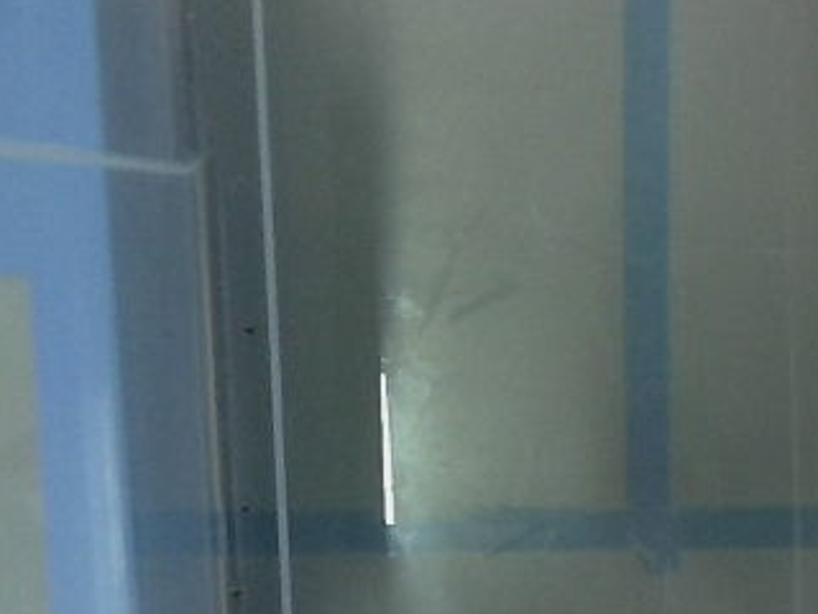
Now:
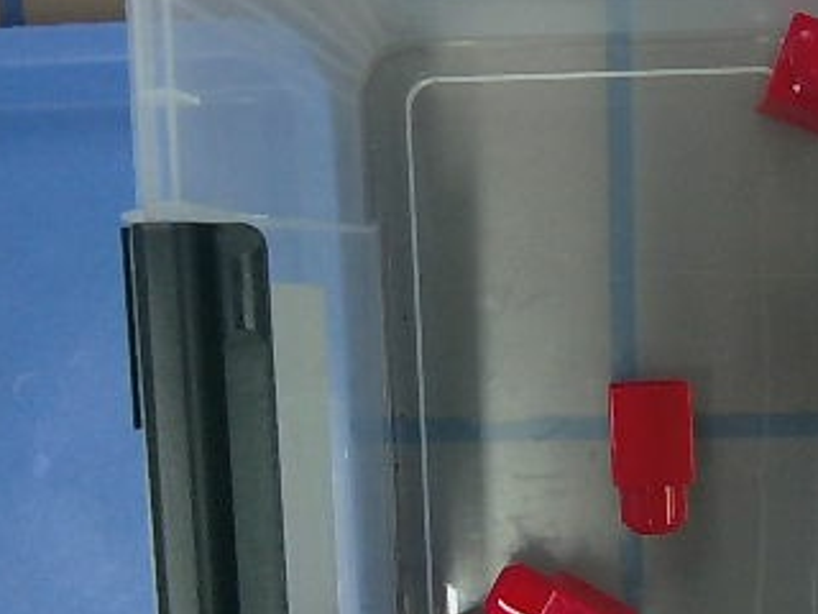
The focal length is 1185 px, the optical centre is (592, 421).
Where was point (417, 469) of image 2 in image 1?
[275, 603]
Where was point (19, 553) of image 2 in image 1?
out of view
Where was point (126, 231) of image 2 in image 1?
out of view
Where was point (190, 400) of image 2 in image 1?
out of view
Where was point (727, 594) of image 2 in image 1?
out of view
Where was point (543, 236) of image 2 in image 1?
[503, 184]
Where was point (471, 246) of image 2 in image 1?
[372, 201]
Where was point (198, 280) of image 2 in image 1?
out of view
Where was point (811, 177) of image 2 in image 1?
out of view
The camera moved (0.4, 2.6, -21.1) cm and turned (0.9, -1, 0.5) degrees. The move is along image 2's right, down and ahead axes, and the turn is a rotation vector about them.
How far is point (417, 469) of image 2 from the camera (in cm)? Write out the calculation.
Match in image 1: (275, 603)
Lens distortion: small
Corrected for the turn = (275, 603) rotated by (-0.9, 1, -0.5) degrees = (298, 624)
Shift in y = 624 − 469 = 155 px
Pixels from centre = 624 − 421 = 203 px
Depth = (focal length × move down − pixels from centre × move ahead) / shift = (1185 × 2.6 − 203 × (-21.1)) / 155 = (3081 − (-4283.3)) / 155 = 7364.3 / 155 = 47.5 cm
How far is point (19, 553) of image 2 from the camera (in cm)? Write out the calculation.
Match in image 1: out of view, so can't triangulate
Depth by eye ≈ 48.4 cm
